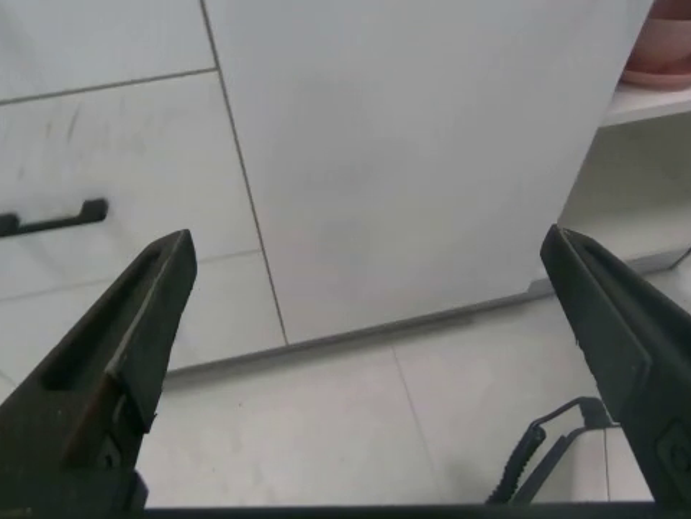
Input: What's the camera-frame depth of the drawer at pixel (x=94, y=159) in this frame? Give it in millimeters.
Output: 414 mm
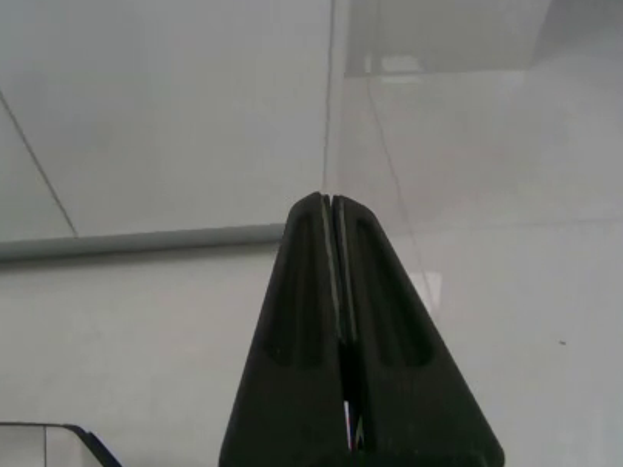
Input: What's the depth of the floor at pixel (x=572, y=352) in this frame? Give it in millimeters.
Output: 785 mm
